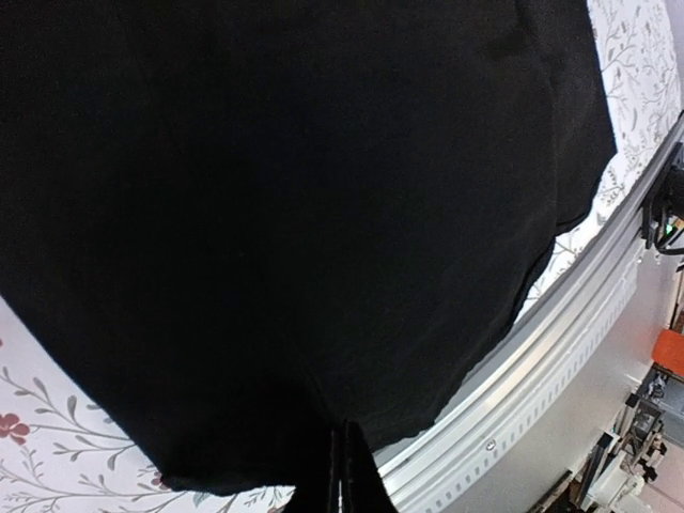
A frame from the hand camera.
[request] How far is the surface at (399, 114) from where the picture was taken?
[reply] Approximately 14.0 cm.
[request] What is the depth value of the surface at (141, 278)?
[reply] Approximately 11.2 cm.
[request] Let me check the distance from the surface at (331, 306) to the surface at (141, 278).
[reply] Approximately 7.6 cm.
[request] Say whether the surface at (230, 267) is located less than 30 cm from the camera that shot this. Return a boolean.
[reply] True
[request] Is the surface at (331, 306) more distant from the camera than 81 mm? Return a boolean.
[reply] True
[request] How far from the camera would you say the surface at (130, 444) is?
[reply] Approximately 12.5 cm.
